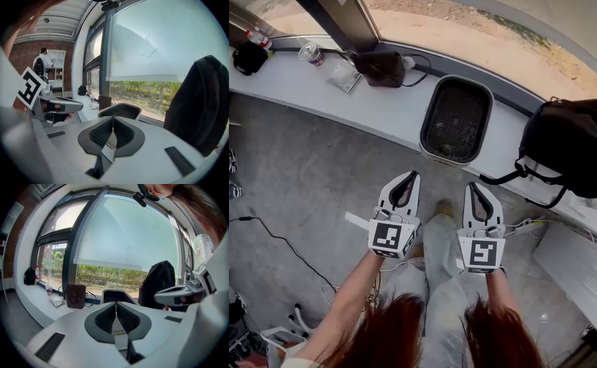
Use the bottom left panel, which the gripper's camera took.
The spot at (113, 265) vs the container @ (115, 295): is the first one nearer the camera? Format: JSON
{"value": false}

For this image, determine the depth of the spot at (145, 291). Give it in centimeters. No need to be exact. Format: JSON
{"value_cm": 40}

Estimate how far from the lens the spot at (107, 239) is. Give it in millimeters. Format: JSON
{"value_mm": 489}

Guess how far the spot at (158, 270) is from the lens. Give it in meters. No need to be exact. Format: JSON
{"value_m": 0.34}

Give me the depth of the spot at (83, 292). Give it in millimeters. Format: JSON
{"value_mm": 374}

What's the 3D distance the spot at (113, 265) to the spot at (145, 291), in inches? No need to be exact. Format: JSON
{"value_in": 15}

